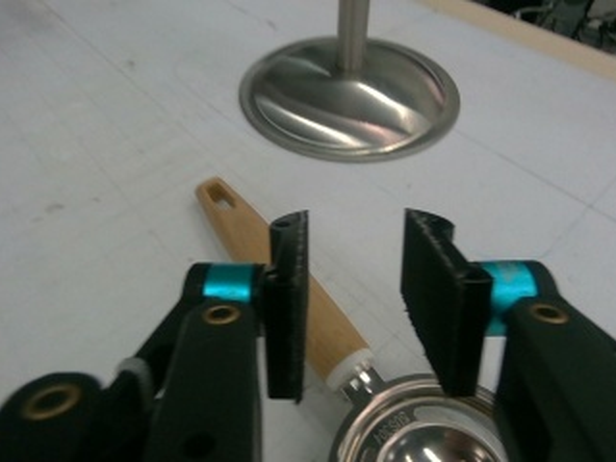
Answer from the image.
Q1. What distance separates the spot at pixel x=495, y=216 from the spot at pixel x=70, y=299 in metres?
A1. 0.201

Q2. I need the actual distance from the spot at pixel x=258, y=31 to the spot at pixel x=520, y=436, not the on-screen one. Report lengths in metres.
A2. 0.346

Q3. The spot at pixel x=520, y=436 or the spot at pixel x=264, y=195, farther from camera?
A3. spot at pixel x=264, y=195

